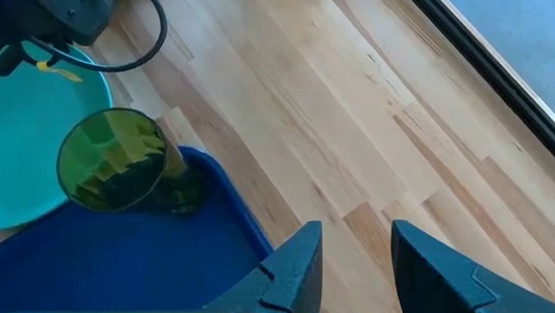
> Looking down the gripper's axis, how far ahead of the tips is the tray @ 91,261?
roughly 10.6 inches
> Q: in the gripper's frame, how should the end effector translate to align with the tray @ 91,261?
11.6 inches left, then 7.6 inches down
